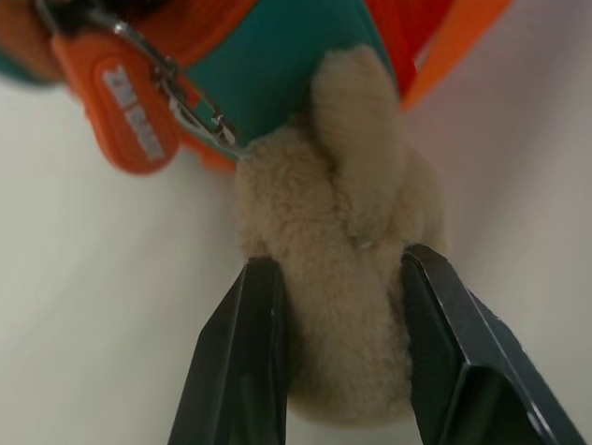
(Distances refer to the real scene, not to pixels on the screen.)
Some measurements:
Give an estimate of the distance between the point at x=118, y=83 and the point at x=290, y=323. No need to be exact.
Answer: 2 inches
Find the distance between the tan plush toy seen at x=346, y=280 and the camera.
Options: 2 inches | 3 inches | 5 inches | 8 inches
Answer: 3 inches
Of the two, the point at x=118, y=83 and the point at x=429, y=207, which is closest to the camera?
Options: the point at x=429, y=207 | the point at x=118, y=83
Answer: the point at x=118, y=83
